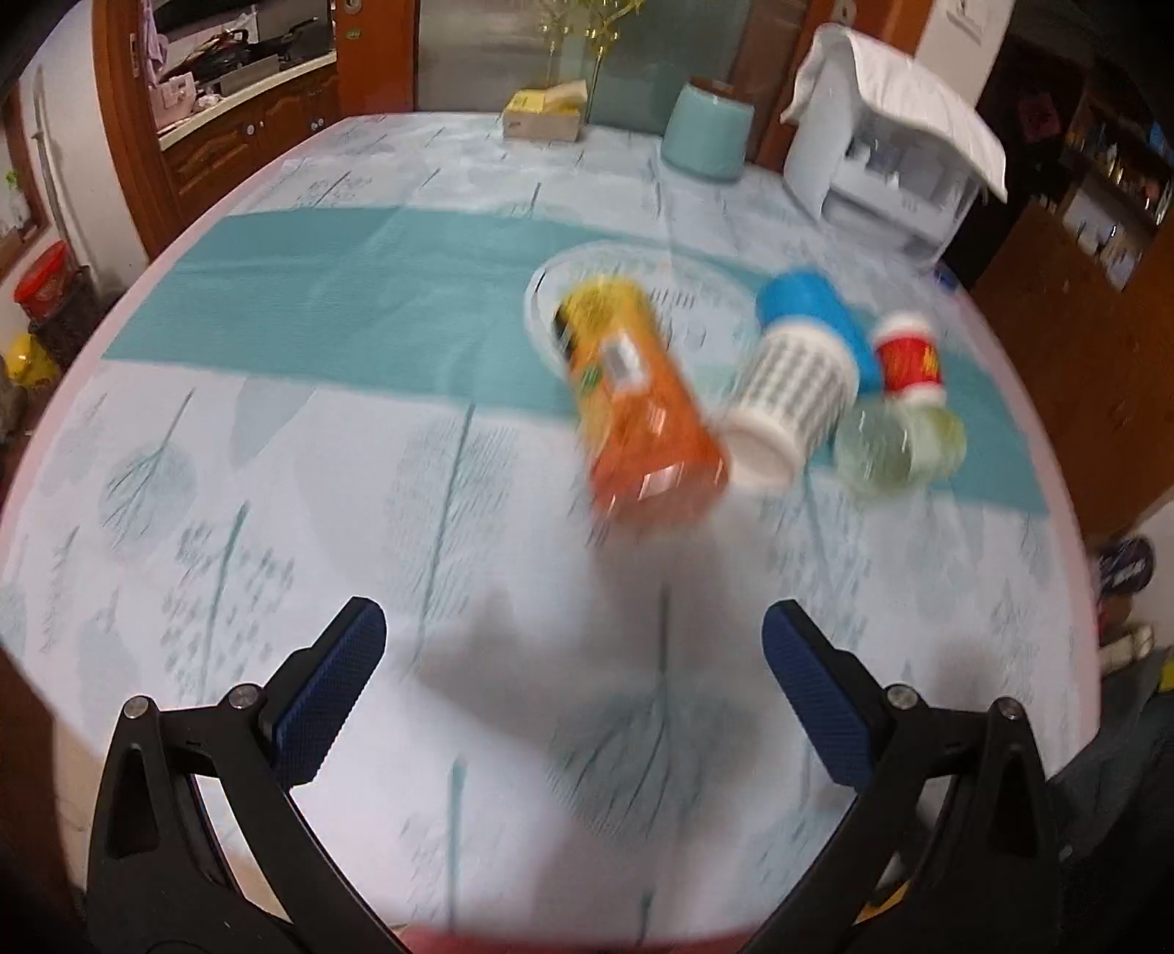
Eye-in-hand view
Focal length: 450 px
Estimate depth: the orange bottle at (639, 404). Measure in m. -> Roughly 0.207 m.
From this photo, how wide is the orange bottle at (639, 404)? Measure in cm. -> Roughly 5.8 cm.
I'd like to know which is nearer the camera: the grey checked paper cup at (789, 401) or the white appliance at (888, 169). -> The grey checked paper cup.
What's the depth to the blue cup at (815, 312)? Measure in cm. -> Roughly 28.6 cm.
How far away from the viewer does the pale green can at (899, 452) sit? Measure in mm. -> Roughly 223 mm.
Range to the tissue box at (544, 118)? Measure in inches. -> Roughly 19.7 in.
